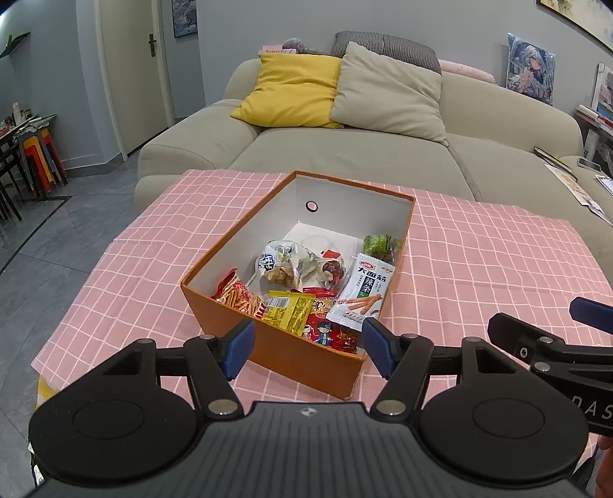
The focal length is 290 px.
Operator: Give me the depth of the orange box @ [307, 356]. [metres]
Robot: about 0.268 m
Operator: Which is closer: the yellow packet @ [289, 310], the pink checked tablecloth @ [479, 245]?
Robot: the yellow packet
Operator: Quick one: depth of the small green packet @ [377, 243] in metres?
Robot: about 0.447 m
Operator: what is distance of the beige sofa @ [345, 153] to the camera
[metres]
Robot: about 0.802 m
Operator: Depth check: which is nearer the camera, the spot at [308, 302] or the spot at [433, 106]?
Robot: the spot at [308, 302]
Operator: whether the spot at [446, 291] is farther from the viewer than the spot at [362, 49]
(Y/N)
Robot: N
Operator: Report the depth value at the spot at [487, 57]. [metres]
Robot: about 0.980 m
